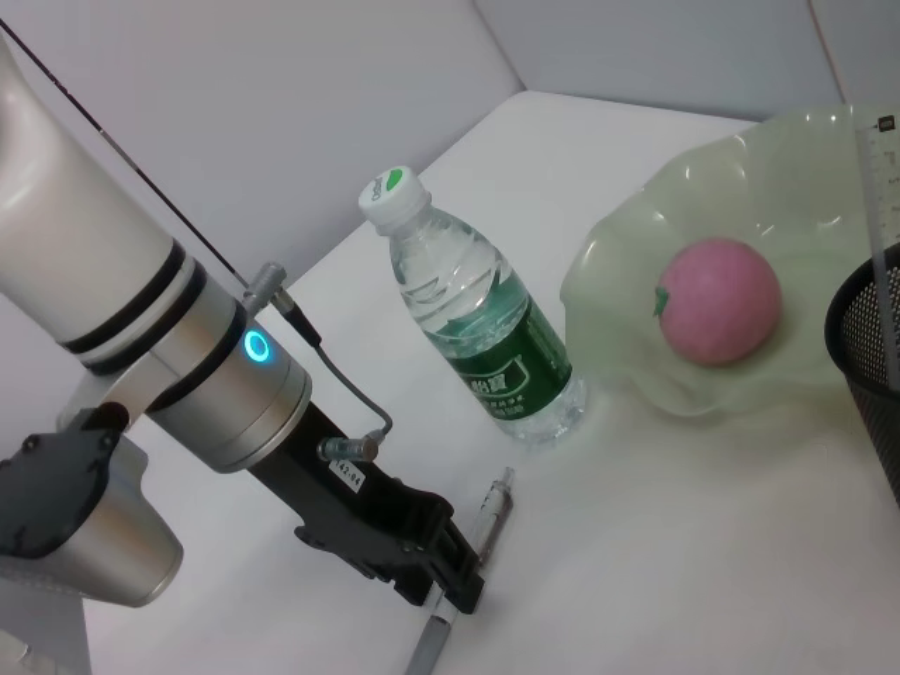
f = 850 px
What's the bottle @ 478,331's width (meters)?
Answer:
0.058
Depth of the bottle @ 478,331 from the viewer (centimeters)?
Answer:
44.2
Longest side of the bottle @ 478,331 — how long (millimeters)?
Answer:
178
